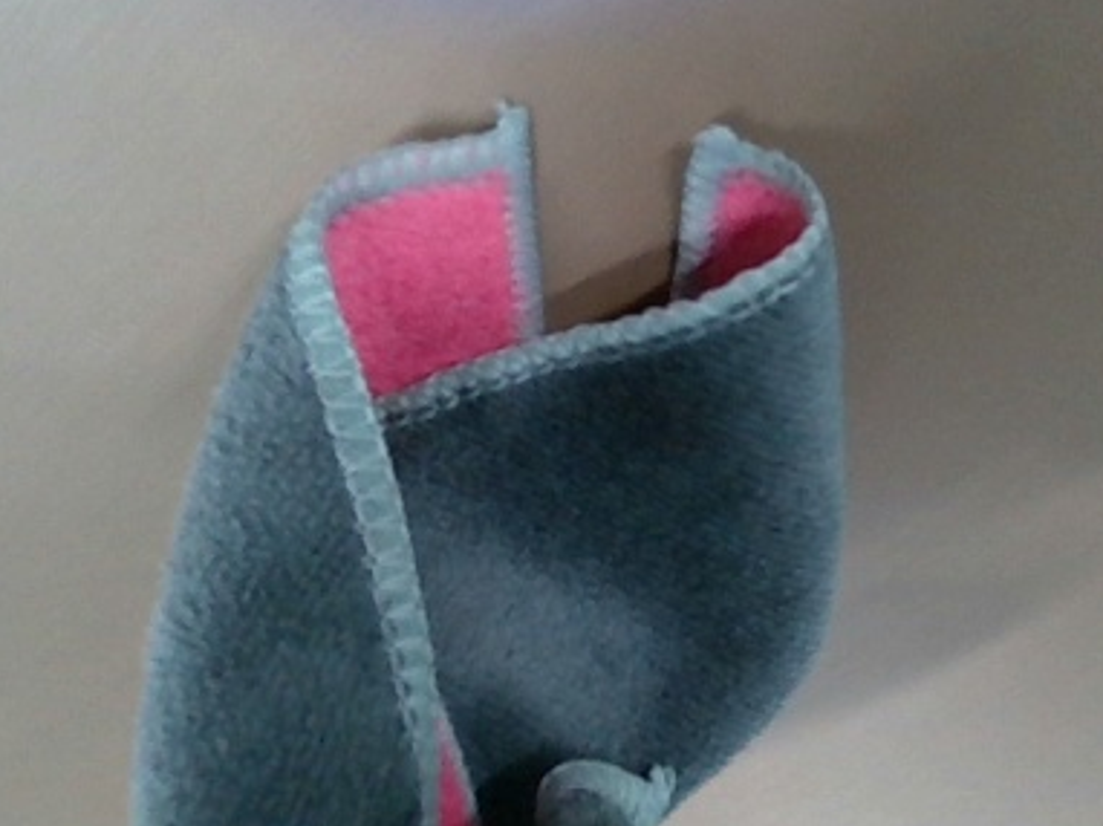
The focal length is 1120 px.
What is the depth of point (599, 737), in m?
0.17
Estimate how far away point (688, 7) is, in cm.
15.4
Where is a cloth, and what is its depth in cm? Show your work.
Position in the image: (547, 607)
Edges: (173, 544), (826, 609)
Span in the image = √((826 - 173)² + (609 - 544)²) = 656 px
Real span ≈ 10.3 cm
Distance = focal length · real span / span in the image = 1120 · 10.3 / 656 = 17.6 cm
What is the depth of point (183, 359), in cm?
17.4
